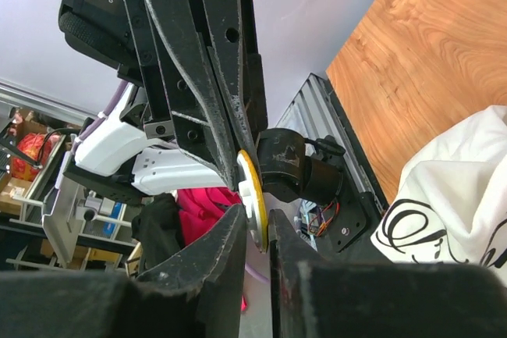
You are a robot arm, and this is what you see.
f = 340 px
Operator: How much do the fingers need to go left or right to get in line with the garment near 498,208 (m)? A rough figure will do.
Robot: About 0.11m to the right, I think.
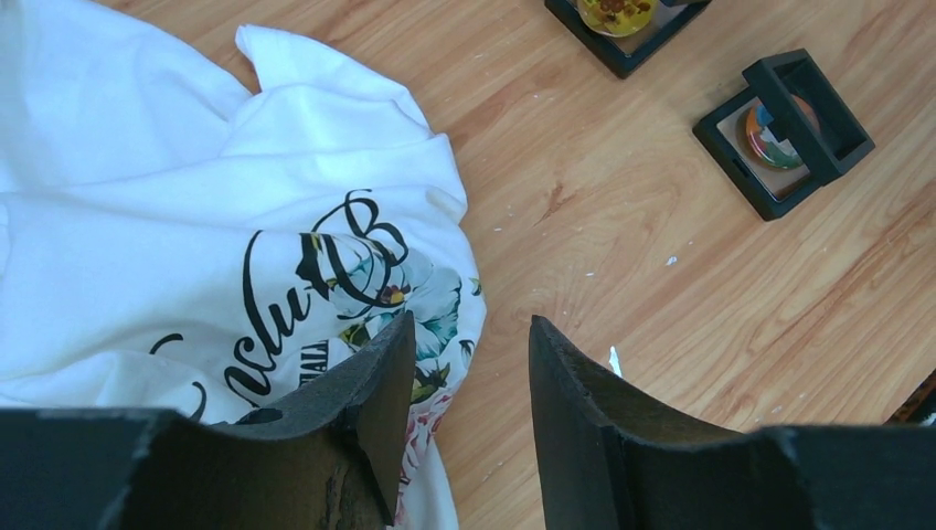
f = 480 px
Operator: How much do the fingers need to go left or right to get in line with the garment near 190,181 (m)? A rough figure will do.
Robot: About 0.12m to the left, I think.
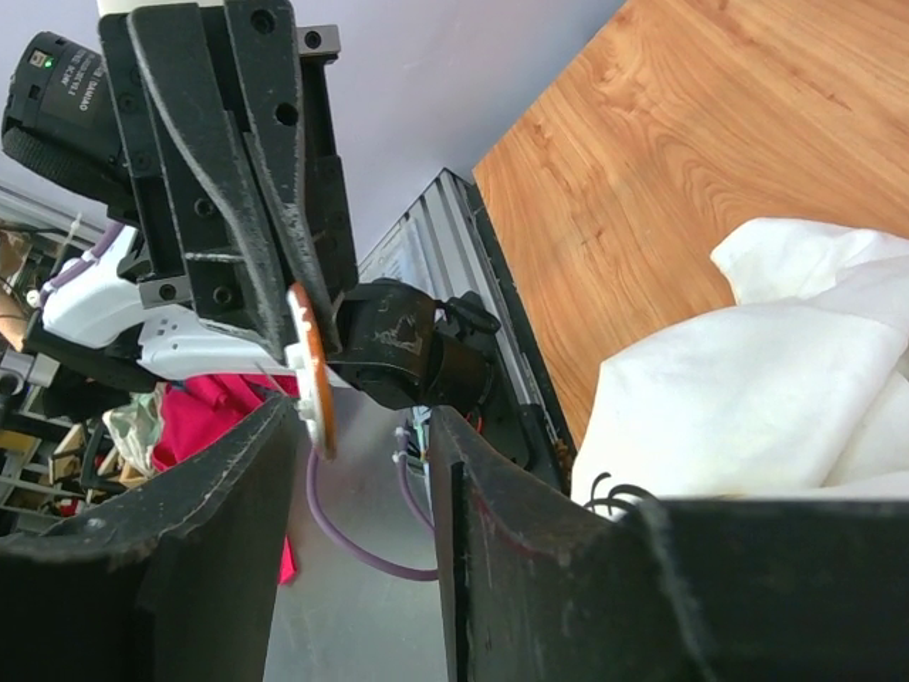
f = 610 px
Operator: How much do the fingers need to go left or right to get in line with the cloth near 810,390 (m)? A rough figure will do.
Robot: About 0.18m to the right, I think.
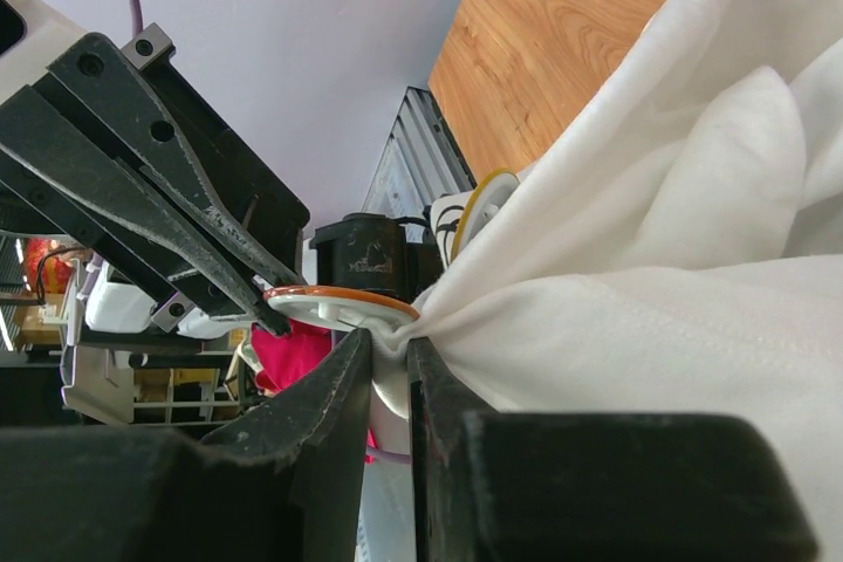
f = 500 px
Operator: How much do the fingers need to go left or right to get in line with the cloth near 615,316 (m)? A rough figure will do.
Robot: About 0.07m to the right, I think.
